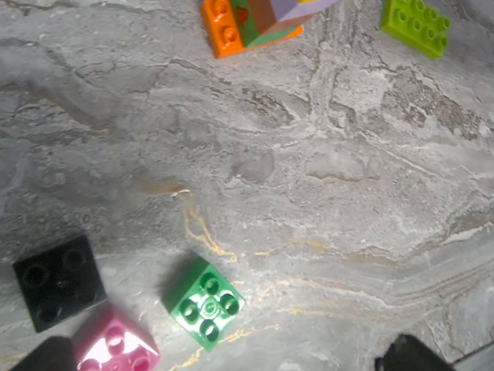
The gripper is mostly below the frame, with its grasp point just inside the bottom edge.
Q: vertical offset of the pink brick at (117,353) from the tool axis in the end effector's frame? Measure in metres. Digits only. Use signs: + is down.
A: 0.060
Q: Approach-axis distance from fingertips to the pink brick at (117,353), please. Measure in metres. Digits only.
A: 0.044
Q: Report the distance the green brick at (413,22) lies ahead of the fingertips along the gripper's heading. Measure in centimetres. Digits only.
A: 21.7
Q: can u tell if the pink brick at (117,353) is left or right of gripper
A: left
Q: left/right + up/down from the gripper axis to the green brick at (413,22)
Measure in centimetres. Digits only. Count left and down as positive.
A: [-14.0, -6.1]
